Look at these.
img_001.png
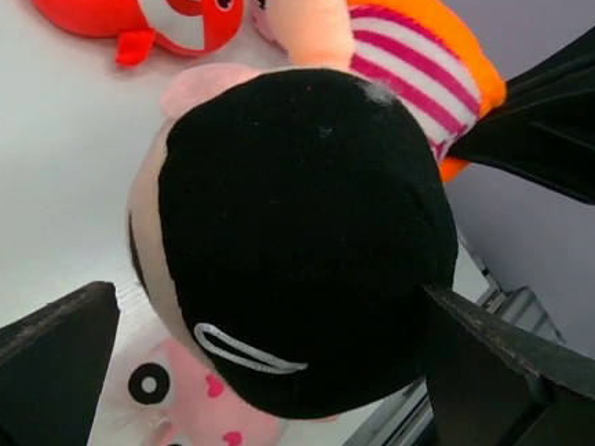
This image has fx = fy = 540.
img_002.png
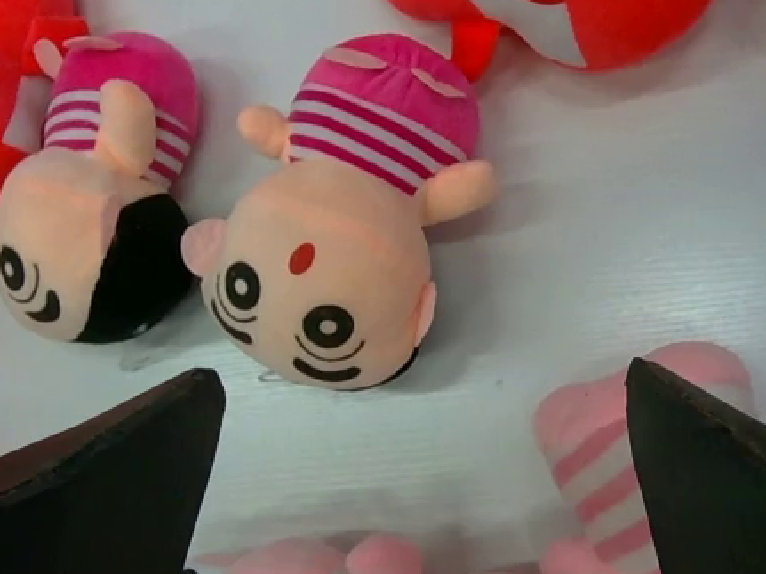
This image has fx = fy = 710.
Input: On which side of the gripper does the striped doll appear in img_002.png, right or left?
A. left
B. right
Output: A. left
